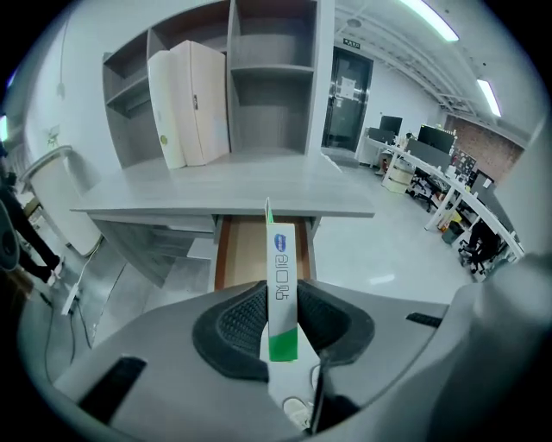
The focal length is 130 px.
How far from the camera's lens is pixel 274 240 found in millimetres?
111

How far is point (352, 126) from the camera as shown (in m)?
2.65

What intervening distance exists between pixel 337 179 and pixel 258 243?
24.1 centimetres

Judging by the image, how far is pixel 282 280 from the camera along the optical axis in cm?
10.1

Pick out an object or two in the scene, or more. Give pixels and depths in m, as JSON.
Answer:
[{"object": "desk", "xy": [216, 185], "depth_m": 0.232}, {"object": "slim white-and-green box", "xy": [281, 249], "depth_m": 0.108}, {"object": "open drawer", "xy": [245, 249], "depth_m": 0.297}]

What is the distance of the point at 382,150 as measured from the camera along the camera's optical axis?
2.58 m

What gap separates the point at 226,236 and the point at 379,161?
13.422ft

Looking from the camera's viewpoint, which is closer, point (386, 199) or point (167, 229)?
point (167, 229)

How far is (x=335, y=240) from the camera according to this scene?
44.58 inches

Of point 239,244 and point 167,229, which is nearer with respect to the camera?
point 239,244

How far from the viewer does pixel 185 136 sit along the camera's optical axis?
0.26 m

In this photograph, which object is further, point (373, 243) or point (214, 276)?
point (373, 243)

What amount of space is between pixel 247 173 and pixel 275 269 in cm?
23.6

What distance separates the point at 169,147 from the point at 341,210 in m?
0.45

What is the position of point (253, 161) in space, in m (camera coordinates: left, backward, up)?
(0.067, -0.341, 0.159)

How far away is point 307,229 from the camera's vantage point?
26.3 cm

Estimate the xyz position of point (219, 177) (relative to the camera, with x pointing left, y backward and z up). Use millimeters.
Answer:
(124, -260, 90)

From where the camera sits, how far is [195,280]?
2.298ft
